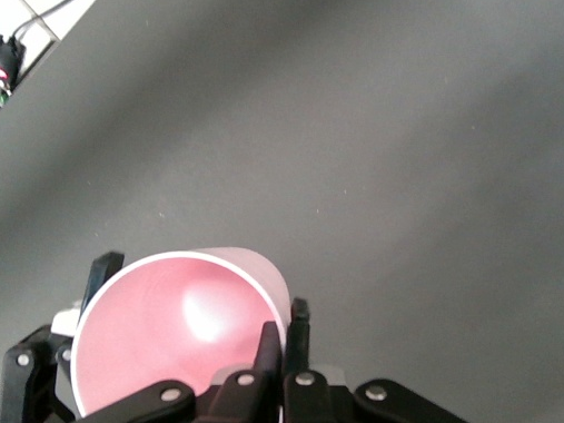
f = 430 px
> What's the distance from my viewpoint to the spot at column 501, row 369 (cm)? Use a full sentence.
From where the picture was taken, the spot at column 501, row 369 is about 54.9 cm away.
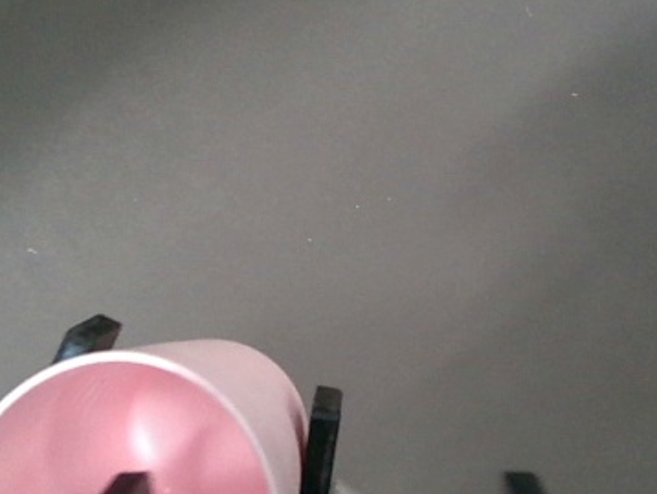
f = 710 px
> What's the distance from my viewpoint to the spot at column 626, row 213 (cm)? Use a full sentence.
From where the picture was taken, the spot at column 626, row 213 is about 48.6 cm away.
